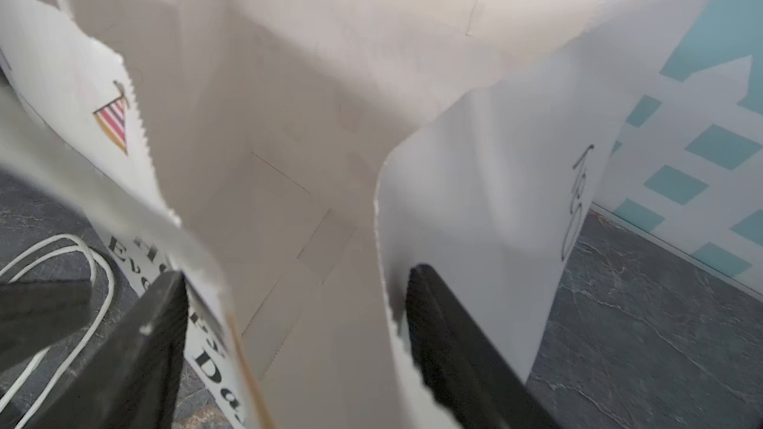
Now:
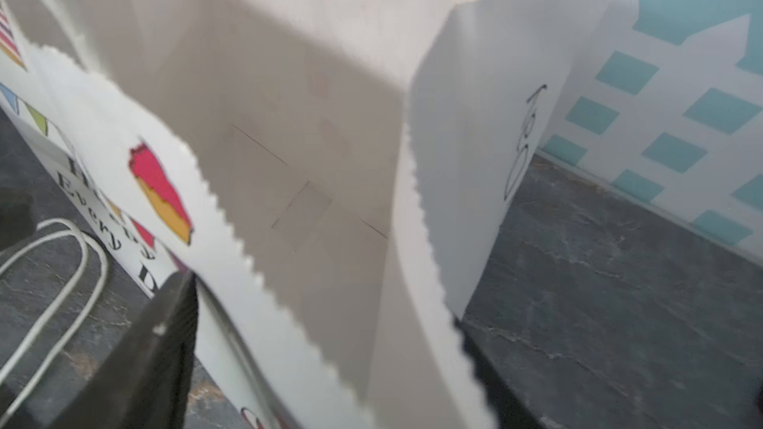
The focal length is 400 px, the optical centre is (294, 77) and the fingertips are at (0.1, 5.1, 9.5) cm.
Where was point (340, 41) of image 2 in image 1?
[374, 77]
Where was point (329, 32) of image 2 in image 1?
[363, 68]
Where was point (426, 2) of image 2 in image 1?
[470, 47]
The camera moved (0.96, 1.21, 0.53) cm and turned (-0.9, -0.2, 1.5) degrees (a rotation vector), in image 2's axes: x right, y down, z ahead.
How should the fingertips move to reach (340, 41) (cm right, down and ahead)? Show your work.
Match in image 1: (374, 77)
Lens distortion: small, but non-square pixels can throw off triangulation
Depth by eye: about 21.3 cm
Right of the camera = (x - centre x) * depth / focal length = (340 - 294) * 21.3 / 400 = 2.4 cm
Down from the camera = (y - centre y) * depth / focal length = (41 - 77) * 21.3 / 400 = -1.9 cm
Offset = (right, down, depth) - fingertips = (2.4, -1.9, 21.3) - (0.1, 5.1, 9.5) = (2.3, -7.0, 11.8) cm
Is that point where the fingertips would close? no
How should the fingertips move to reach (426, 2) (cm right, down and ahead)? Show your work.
Match in image 1: (470, 47)
Lens distortion: small, but non-square pixels can throw off triangulation
Depth by eye: about 17.2 cm
Right of the camera: about 5.7 cm
Down from the camera: about -3.0 cm
Offset = (right, down, depth) - fingertips = (5.7, -3.0, 17.2) - (0.1, 5.1, 9.5) = (5.6, -8.1, 7.7) cm
Is that point where the fingertips would close? no
